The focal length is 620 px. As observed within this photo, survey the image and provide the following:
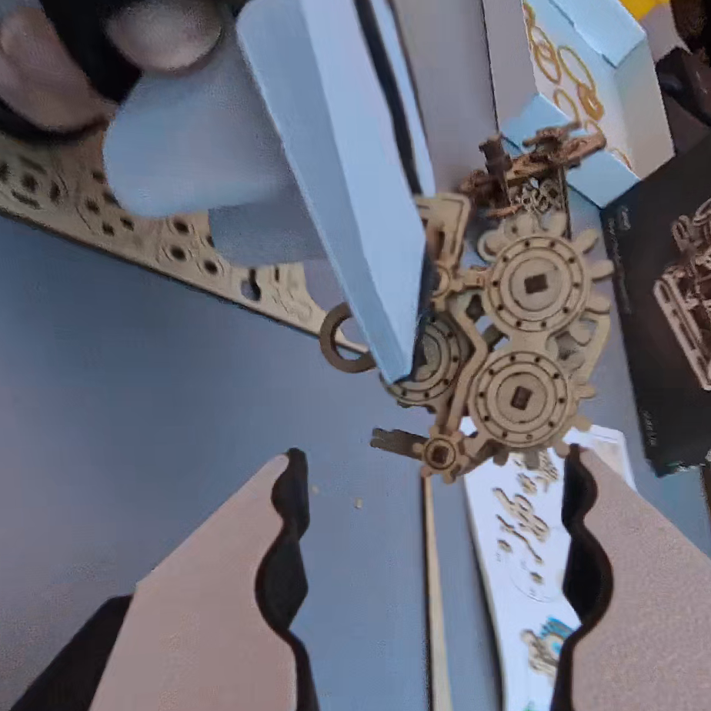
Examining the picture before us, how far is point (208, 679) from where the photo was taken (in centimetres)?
7.3

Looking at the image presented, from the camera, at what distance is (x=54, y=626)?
0.160m

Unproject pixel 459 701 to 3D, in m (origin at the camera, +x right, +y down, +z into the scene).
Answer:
(0.040, 0.132, 0.210)

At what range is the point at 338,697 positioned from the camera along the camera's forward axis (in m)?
0.187

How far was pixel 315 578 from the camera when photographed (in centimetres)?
20.5

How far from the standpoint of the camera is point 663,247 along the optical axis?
397 millimetres

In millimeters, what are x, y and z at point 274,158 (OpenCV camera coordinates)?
(-13, -33, 131)

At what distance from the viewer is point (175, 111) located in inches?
5.56

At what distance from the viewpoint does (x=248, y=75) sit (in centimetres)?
13.5

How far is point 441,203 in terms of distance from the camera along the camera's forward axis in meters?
0.136

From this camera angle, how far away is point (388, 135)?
0.129m
